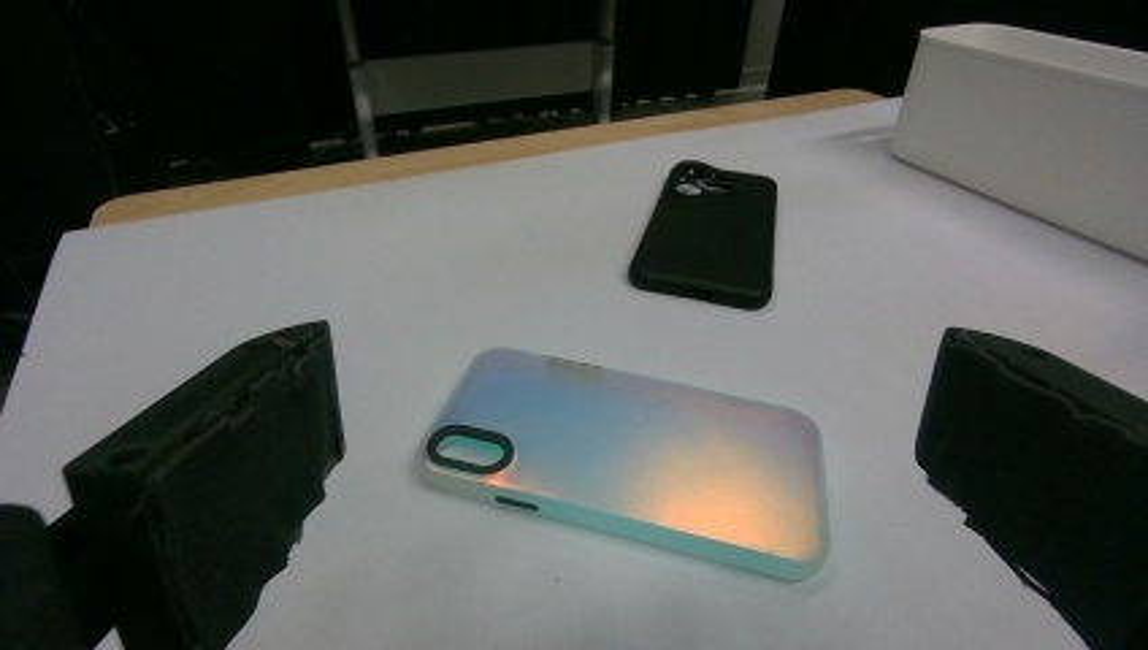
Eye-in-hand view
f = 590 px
If you stood in front of the camera, facing it, which way, left or right, would you turn your head to look straight at the long white tray @ (1030, 128)? Return JSON.
=> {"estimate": "left"}
With 12 o'clock as straight ahead, which is closer to the direction of the long white tray @ (1030, 128) for a viewer at the camera looking where it looks: 3 o'clock or 9 o'clock? Return JSON.
=> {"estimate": "3 o'clock"}
